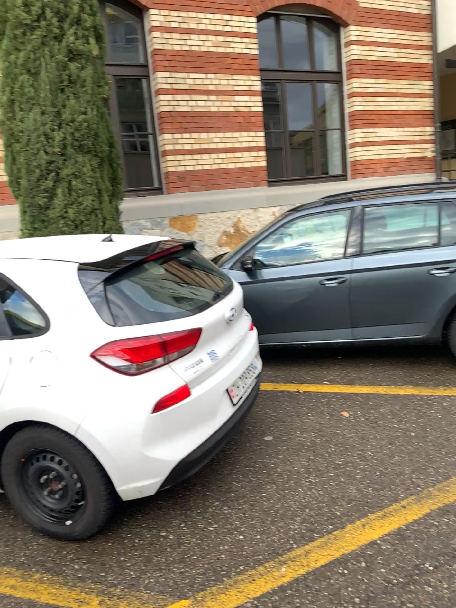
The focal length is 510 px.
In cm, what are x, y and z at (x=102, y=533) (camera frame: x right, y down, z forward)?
(-63, 115, 258)

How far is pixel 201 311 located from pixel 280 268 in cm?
227

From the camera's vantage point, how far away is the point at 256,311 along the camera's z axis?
14.6 ft

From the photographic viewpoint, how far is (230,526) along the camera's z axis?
8.36ft

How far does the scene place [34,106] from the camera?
4.53 metres

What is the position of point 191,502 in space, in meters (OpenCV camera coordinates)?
(-0.20, 1.06, 2.77)

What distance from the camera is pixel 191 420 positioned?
8.23ft

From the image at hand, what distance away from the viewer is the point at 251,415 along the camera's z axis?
3.77 m

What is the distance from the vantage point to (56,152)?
4.61 meters

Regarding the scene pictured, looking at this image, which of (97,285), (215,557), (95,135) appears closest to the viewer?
(215,557)

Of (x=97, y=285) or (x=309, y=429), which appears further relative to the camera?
(x=309, y=429)

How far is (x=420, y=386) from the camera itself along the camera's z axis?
3986 mm

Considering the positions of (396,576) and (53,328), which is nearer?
(396,576)

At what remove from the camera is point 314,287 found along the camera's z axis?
4251 mm

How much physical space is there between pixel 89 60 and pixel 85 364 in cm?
332

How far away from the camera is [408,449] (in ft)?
10.2

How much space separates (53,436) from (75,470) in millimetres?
200

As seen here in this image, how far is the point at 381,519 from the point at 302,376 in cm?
200

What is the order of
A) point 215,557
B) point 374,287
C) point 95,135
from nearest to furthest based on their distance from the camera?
1. point 215,557
2. point 374,287
3. point 95,135

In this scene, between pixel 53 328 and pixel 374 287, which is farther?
pixel 374 287

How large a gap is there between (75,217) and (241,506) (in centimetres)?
317

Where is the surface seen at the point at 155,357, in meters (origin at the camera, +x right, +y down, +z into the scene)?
(-0.34, 0.25, 2.42)

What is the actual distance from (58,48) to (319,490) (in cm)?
416
